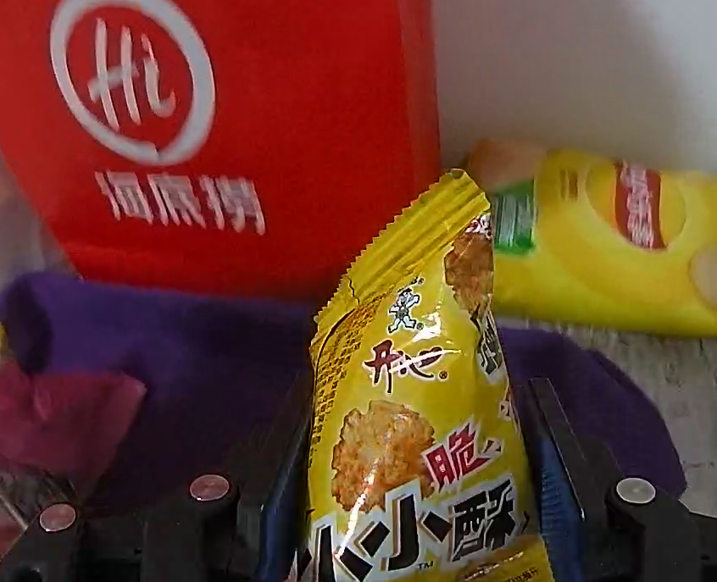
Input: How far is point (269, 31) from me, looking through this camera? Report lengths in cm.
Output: 15.1 cm
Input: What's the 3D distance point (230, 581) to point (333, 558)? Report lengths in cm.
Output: 1.8 cm
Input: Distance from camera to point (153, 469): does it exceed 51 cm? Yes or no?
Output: no
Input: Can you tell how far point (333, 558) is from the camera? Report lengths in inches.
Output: 3.1 in
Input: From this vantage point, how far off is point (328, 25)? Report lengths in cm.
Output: 14.4 cm
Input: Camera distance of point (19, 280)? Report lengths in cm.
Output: 28.2 cm
